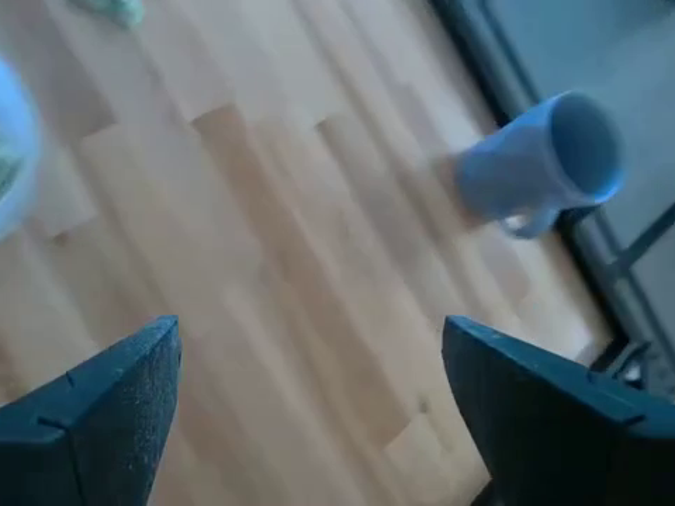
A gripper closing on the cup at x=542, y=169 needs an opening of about 3.1 in.
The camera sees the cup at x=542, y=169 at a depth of 13.2 in.
